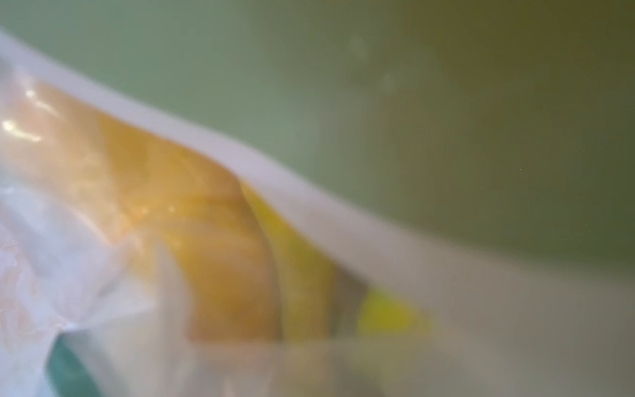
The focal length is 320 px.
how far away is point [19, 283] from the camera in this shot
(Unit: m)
0.153 meters.
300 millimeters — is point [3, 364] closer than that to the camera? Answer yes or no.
Yes.
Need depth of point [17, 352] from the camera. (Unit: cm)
15.7 centimeters.
